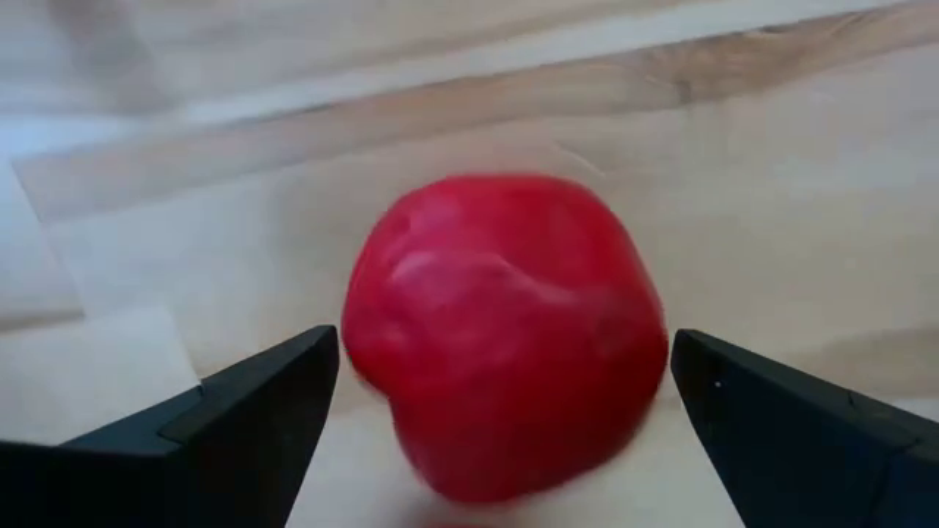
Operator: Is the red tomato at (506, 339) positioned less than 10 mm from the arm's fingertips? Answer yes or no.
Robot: No.
